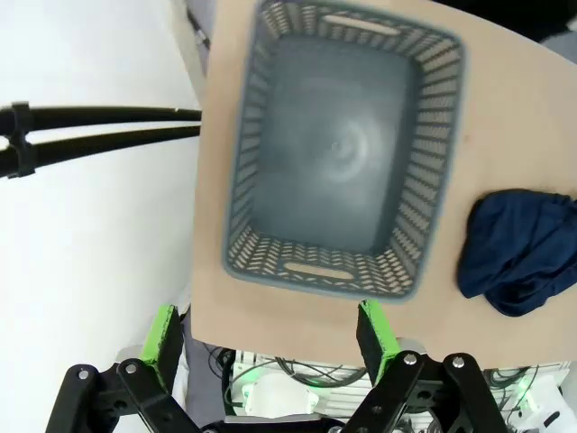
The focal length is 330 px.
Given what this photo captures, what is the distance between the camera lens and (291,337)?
20.47 inches

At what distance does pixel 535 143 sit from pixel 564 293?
31.8 cm

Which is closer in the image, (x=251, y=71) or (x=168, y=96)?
(x=251, y=71)

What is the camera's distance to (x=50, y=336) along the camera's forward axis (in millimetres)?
437

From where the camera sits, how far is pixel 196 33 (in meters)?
1.213

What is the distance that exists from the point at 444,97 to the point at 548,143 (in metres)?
0.254

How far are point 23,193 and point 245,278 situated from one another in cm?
42.4

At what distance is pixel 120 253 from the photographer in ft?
2.209

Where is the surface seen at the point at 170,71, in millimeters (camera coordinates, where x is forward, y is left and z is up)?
(1065, 432, 539)

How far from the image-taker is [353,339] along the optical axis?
0.514 m

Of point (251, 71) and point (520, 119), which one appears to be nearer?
point (251, 71)

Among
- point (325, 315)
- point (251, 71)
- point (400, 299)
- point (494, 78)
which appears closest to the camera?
point (251, 71)

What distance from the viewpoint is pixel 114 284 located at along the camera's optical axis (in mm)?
639

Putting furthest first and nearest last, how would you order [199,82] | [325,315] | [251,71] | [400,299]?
[199,82] → [325,315] → [400,299] → [251,71]

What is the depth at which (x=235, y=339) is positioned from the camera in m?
0.528

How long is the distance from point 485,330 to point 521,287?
0.121 m

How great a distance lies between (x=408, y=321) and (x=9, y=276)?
0.659m

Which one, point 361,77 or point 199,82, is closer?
point 361,77

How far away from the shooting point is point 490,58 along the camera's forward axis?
0.375m

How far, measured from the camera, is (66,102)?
54.4cm

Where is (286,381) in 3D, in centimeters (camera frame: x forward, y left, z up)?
(69.0, 0.6, -37.2)

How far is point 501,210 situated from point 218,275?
17.41 inches

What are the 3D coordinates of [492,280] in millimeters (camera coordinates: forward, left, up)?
(425, -310, -94)
